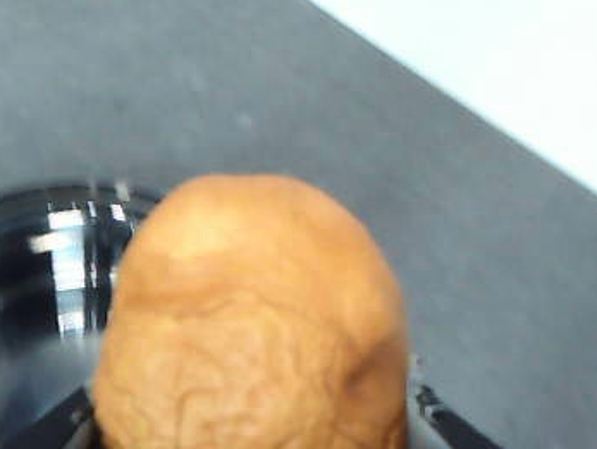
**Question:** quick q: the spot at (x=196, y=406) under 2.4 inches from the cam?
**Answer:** nope

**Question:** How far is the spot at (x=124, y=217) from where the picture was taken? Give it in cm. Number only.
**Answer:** 49.5

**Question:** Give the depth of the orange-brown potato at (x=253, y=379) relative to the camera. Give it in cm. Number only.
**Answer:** 10.2

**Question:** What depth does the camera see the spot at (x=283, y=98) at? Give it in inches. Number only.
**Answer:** 31.2

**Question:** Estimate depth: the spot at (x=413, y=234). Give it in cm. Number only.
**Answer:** 71.6

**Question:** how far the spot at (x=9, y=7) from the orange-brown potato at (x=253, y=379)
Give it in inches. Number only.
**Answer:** 30.9

